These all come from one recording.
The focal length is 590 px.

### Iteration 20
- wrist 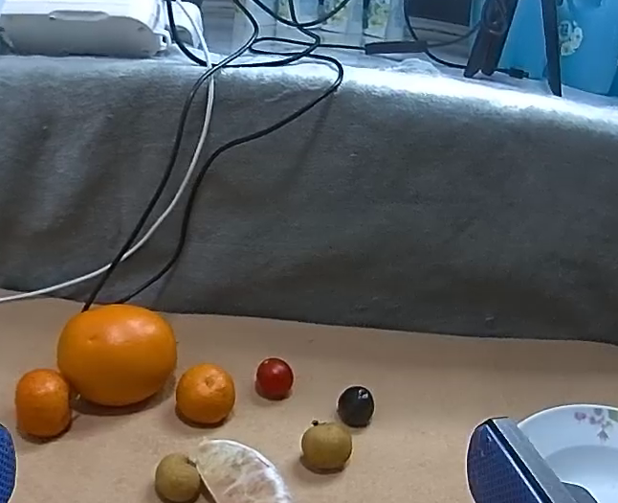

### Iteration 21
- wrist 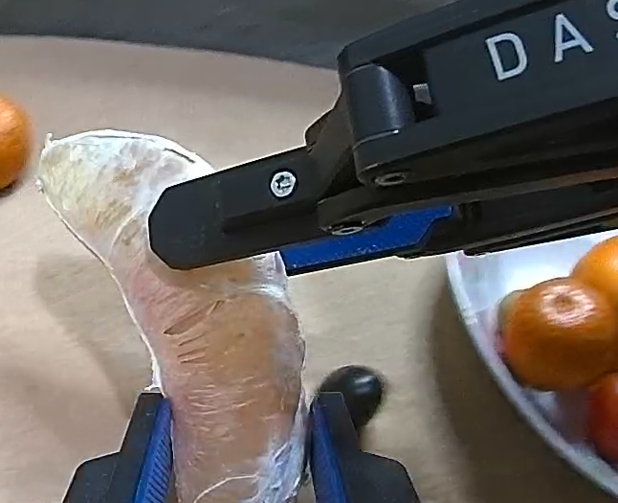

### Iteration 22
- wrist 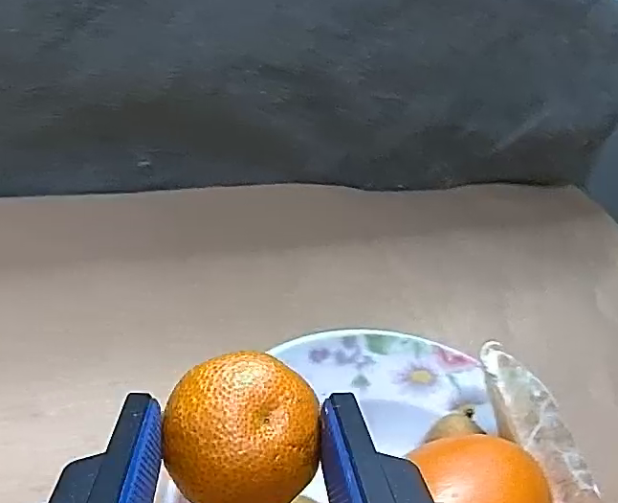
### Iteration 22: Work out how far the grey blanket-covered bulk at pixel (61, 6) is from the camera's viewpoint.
I'd estimate 0.201 m.

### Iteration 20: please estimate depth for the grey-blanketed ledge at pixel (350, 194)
Estimated at 0.416 m.

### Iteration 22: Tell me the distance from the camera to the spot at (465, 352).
Around 0.291 m.

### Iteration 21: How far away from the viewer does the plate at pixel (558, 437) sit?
Roughly 0.174 m from the viewpoint.

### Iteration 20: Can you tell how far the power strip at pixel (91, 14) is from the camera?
Estimated at 0.375 m.

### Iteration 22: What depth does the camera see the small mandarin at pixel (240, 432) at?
That's 0.112 m.

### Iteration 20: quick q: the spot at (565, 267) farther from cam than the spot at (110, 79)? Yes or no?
Yes.

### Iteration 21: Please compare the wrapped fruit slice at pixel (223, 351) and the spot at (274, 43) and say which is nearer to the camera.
That's the wrapped fruit slice at pixel (223, 351).

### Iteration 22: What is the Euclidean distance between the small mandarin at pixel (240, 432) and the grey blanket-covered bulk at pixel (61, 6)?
I get 0.179 m.

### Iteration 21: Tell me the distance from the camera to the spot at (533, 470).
That's 0.192 m.

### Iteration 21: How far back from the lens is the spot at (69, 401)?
Roughly 0.154 m from the viewpoint.

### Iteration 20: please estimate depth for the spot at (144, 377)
It's 0.341 m away.

